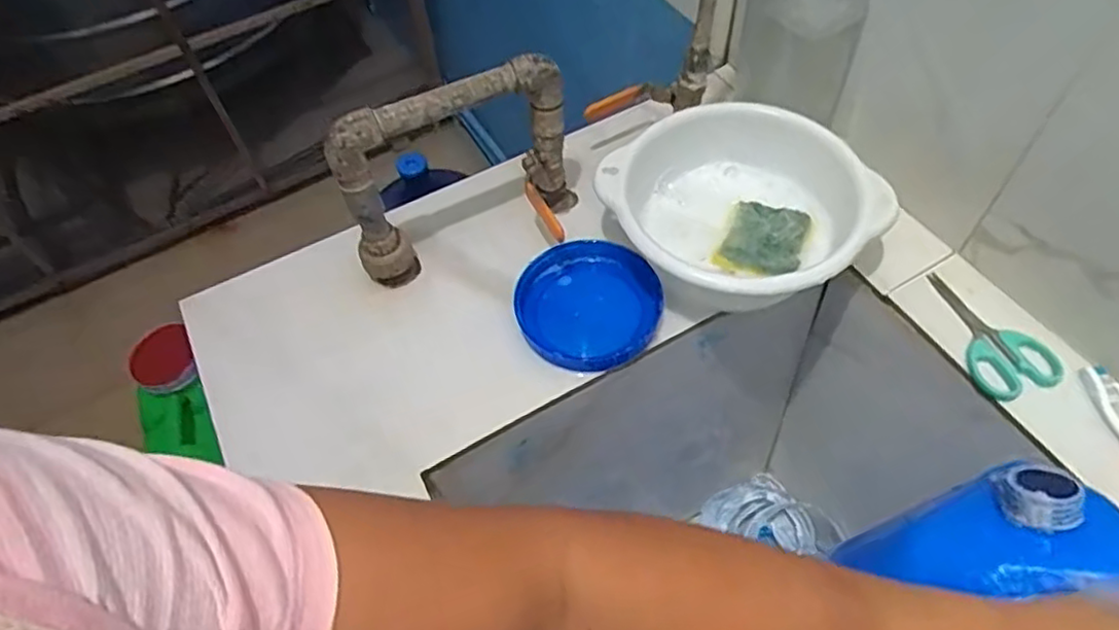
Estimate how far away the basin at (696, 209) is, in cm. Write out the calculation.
Edge pixels: (661, 281), (847, 145)
True span across the line of sight ≈ 19.7 cm
Span in the image = √((847 - 661)² + (281 - 145)²) = 230 px
Focal length ≈ 680 px
Distance = focal length × true span / span in the image = 680 × 19.7 / 230 = 58.2 cm
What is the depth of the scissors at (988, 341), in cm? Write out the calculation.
Edge pixels: (929, 281), (1064, 369)
True span across the line of sight ≈ 13.2 cm
Span in the image = √((1064 - 929)² + (369 - 281)²) = 161 px
Distance = focal length × true span / span in the image = 680 × 13.2 / 161 = 55.8 cm
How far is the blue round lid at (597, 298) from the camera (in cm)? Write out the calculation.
Edge pixels: (513, 306), (663, 306)
True span across the line of sight ≈ 13.1 cm
Span in the image = 663 - 513 = 150 px
Distance = focal length × true span / span in the image = 680 × 13.1 / 150 = 59.4 cm
